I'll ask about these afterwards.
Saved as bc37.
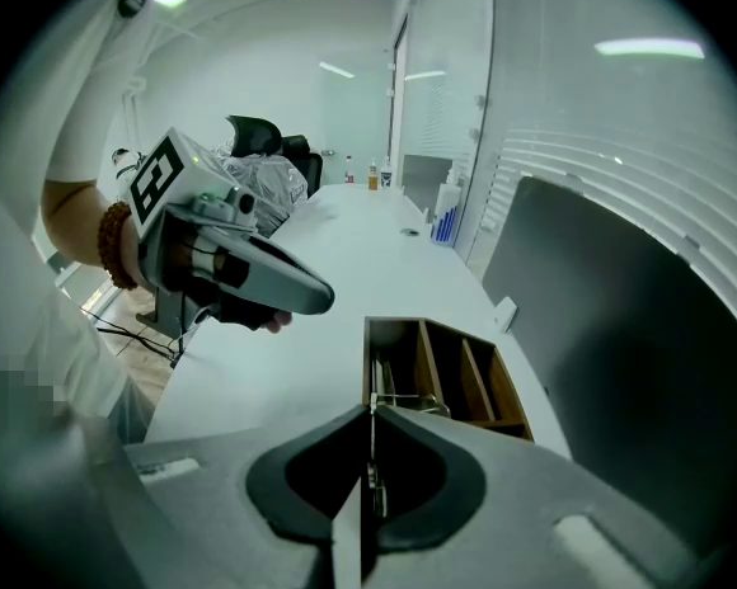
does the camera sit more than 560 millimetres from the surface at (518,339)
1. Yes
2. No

2

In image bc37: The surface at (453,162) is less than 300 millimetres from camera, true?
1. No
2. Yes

1

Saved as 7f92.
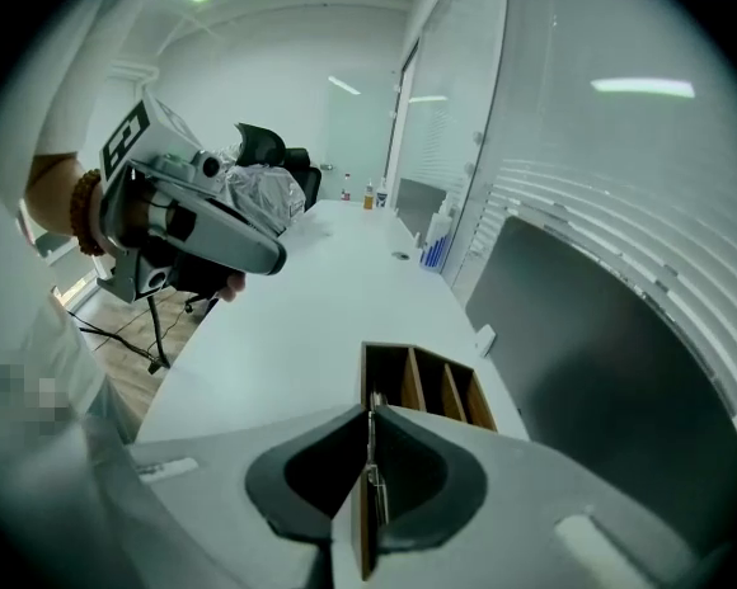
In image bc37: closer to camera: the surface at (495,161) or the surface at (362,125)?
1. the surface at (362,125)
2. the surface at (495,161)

2

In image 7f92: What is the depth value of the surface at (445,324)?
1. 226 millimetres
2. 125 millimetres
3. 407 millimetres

3

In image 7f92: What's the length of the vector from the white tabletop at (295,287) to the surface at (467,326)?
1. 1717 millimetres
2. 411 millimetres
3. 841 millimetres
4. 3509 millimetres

2

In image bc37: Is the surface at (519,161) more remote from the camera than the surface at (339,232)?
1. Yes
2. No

2

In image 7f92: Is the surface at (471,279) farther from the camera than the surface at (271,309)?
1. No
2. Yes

2

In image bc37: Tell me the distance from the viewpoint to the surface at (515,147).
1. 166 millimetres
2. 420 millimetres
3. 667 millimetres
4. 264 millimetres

4

